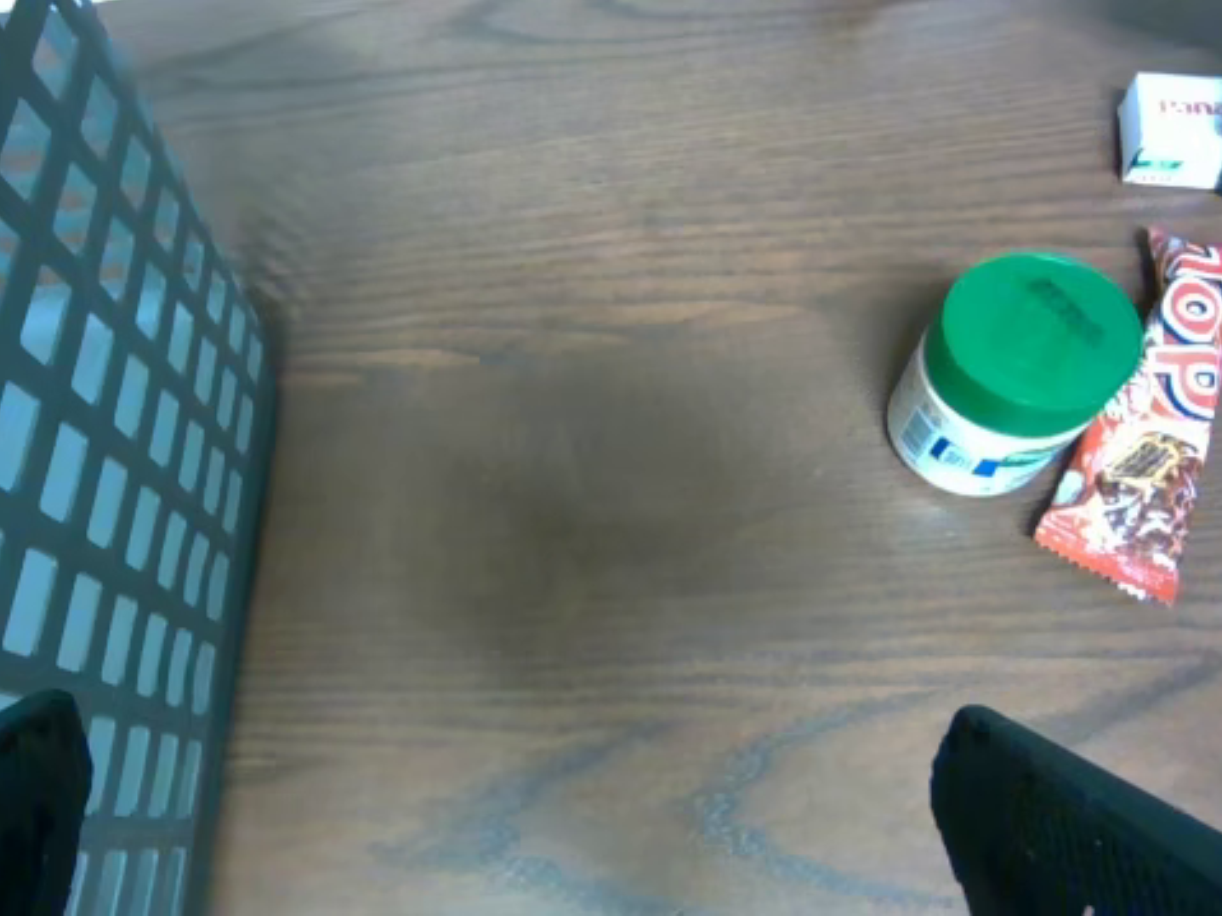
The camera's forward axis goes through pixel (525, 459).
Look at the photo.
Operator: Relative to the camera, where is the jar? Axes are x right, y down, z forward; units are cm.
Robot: (17.2, -3.2, 28.6)
